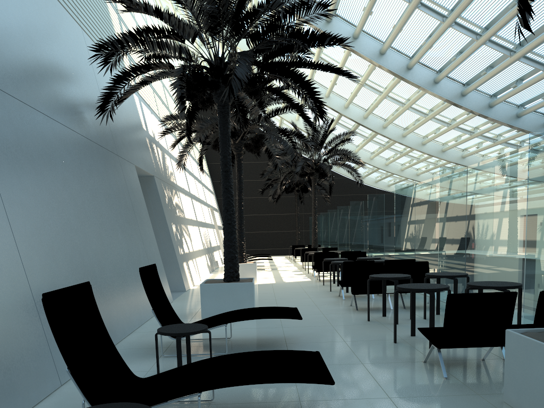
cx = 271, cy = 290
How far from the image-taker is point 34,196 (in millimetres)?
5335

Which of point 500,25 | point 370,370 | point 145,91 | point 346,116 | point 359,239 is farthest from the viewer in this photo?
point 346,116

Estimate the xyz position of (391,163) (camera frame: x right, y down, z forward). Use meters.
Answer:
(6.87, -7.28, 26.68)

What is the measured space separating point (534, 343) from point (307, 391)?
1980 mm

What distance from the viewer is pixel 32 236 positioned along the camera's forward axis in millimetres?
5051

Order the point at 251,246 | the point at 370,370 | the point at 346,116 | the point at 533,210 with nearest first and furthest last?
1. the point at 370,370
2. the point at 533,210
3. the point at 346,116
4. the point at 251,246

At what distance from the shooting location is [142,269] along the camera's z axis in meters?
5.87

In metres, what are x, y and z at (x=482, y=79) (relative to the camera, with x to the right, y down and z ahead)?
(5.99, -5.99, 13.20)

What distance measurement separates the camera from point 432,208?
401 inches

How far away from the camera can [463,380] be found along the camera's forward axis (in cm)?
467

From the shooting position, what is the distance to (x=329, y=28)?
46.7 feet

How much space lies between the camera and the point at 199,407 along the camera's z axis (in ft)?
10.9

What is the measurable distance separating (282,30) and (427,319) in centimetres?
531

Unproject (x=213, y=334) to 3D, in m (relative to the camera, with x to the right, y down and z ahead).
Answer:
(-0.90, 0.69, 7.17)

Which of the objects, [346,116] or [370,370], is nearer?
[370,370]

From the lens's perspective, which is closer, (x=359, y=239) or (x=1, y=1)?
(x=1, y=1)

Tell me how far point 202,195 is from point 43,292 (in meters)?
19.6

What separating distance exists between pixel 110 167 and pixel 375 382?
6.55 m

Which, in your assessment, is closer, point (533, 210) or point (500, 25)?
point (533, 210)

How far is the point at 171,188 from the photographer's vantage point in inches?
588

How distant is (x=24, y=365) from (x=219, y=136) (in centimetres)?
601

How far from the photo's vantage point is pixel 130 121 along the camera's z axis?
1146 centimetres

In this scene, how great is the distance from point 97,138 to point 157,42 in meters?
1.96
